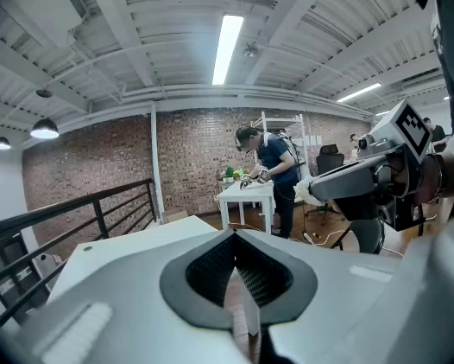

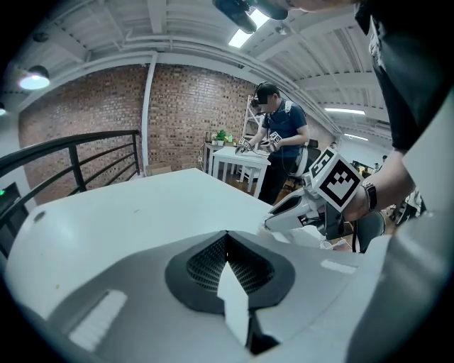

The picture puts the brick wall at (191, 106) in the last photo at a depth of 6.3 ft.
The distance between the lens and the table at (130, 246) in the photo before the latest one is 1.9 ft.
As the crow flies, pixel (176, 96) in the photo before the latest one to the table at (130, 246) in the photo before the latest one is 9.8 ft.
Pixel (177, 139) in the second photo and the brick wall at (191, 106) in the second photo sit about 2.5 ft from each other.
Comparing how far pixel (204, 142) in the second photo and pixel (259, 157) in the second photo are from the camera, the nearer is pixel (259, 157) in the second photo.
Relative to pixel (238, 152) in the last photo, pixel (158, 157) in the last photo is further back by 2.7 ft.
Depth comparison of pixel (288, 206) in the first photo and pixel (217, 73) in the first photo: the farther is pixel (217, 73) in the first photo.
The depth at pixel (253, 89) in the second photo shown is 7.2 ft.
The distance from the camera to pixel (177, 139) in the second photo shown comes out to 6.8 ft.
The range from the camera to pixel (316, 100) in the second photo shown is 9.5 ft.
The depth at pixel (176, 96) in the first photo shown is 8.1 ft.
